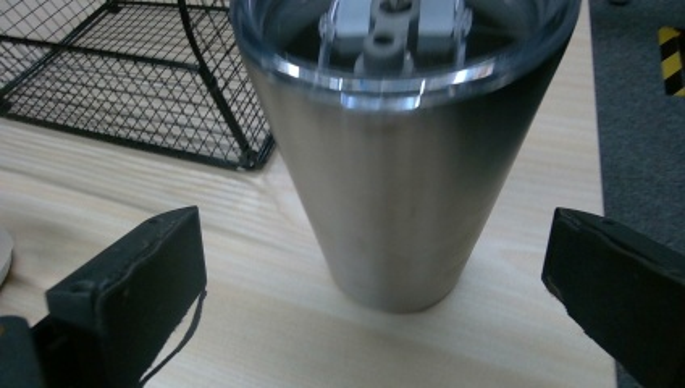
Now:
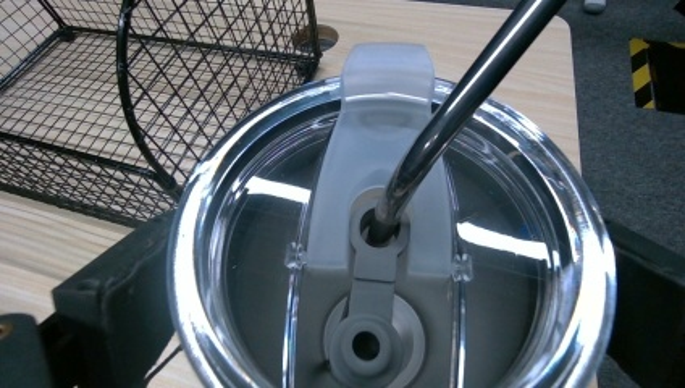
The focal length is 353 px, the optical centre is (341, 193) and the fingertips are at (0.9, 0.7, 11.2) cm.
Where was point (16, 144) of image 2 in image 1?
[82, 55]
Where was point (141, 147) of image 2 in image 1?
[191, 42]
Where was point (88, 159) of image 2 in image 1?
[142, 60]
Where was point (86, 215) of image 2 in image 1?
[130, 148]
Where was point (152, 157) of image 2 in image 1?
[198, 50]
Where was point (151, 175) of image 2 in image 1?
[196, 69]
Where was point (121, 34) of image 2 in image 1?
out of view
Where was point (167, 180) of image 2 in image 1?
[209, 77]
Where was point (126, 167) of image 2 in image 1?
[175, 64]
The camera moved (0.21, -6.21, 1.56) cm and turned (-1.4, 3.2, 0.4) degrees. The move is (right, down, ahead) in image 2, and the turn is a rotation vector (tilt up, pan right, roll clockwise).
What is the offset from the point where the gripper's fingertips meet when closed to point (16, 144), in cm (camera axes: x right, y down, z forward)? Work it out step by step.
In image 1: (82, 55)
Lens distortion: small
Corrected for the turn = (82, 55) rotated by (1.4, -3.2, -0.4) degrees = (46, 40)
Parallax in y = 40 - 144 = -104 px
Pixels from centre = 40 - 193 = -153 px
Depth = (focal length * move down - pixels from centre * move ahead) / parallax = (353 * (-6.21) - (-153) * 1.56) / (-104) = (-2192.13 - (-238.68)) / (-104) = -1953.45 / (-104) = 18.8 cm
Right of the camera ≈ -17.5 cm
Down from the camera ≈ -2.6 cm
Offset = (right, down, depth) - fingertips = (-17.5, -2.6, 18.8) - (0.9, 0.7, 11.2) = (-18.4, -3.3, 7.6) cm
Between the fingers? no
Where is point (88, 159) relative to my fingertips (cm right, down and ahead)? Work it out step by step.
In image 1: (142, 60)
Lens distortion: small
Corrected for the turn = (142, 60) rotated by (1.4, -3.2, -0.4) degrees = (112, 47)
Parallax in y = 47 - 159 = -112 px
Pixels from centre = 47 - 193 = -146 px
Depth = (focal length * move down - pixels from centre * move ahead) / parallax = (353 * (-6.21) - (-146) * 1.56) / (-112) = (-2192.13 - (-227.76)) / (-112) = -1964.37 / (-112) = 17.5 cm
Right of the camera ≈ -12.7 cm
Down from the camera ≈ -1.7 cm
Offset = (right, down, depth) - fingertips = (-12.7, -1.7, 17.5) - (0.9, 0.7, 11.2) = (-13.6, -2.4, 6.3) cm
Between the fingers? no
